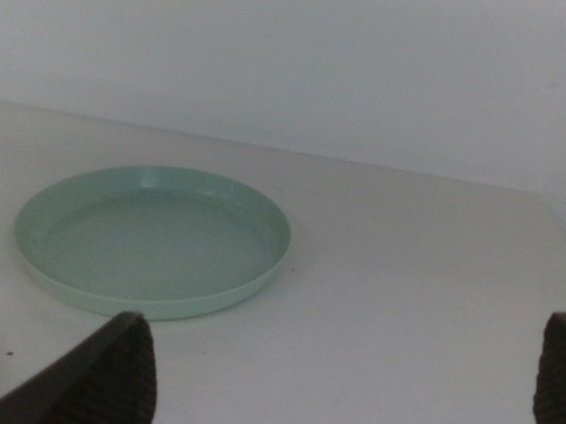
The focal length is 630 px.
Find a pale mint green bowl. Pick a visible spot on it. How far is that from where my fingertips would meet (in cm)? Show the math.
Where the fingertips would meet: at (347, 359), depth ≈ 11.9 cm
Pale mint green bowl: at (156, 240), depth ≈ 45.4 cm
Ahead = object depth - fingertip depth = 45.4 - 11.9 = 33.5 cm
Right of the fingertips ≈ -11.6 cm
Down from the fingertips ≈ 0.5 cm
Straight-line distance = √(ahead² + right² + down²) = √(33.5² + (-11.6)² + 0.5²) = 35.5 cm
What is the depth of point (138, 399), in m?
0.108
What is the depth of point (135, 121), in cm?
65.3
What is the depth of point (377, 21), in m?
0.583
